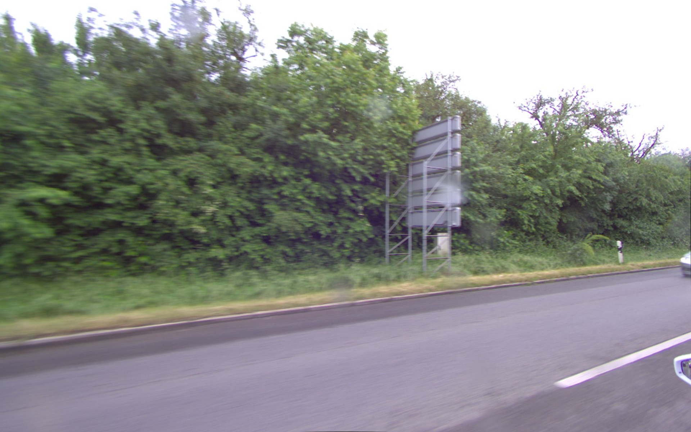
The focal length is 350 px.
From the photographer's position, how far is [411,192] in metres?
14.4

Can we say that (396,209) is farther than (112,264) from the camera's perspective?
Yes

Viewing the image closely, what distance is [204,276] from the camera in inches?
374

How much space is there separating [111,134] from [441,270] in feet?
32.3

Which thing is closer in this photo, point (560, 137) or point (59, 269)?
point (59, 269)

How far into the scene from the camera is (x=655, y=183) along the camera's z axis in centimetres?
2119

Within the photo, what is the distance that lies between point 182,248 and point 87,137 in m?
3.47

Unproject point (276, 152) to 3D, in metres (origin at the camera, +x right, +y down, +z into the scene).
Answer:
(-2.30, -2.04, 11.37)

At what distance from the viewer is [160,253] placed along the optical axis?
29.5ft

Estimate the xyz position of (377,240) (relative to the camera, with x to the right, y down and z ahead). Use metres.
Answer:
(1.10, 0.81, 13.47)

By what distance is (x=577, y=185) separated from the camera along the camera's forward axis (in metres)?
19.6

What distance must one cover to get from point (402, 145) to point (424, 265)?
432cm

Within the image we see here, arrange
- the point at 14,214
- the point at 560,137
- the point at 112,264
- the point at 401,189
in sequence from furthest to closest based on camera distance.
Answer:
1. the point at 560,137
2. the point at 401,189
3. the point at 112,264
4. the point at 14,214

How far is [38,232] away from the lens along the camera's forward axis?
24.1ft

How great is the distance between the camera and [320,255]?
1185 centimetres

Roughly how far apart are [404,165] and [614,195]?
1699cm

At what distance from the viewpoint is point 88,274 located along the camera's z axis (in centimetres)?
840

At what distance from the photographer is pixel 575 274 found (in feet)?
38.1

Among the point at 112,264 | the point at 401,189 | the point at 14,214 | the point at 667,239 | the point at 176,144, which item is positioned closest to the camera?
the point at 14,214

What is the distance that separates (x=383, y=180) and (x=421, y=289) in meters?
5.79

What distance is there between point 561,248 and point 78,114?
66.9 ft

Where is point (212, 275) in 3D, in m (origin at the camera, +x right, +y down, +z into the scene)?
(-3.65, 1.47, 9.55)

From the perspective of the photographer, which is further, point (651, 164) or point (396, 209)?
point (651, 164)
